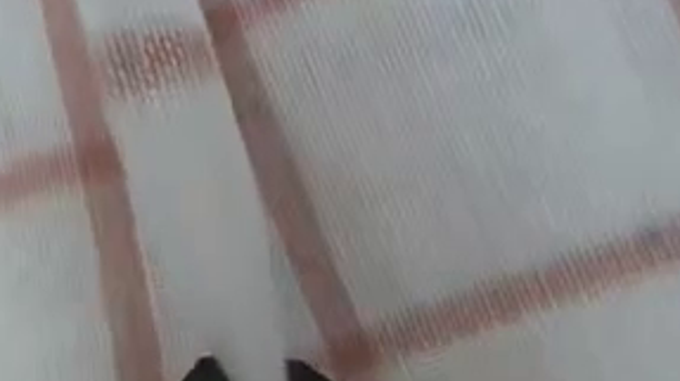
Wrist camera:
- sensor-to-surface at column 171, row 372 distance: 0.126 m
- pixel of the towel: column 254, row 341
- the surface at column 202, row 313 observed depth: 0.126 m
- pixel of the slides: not in this picture
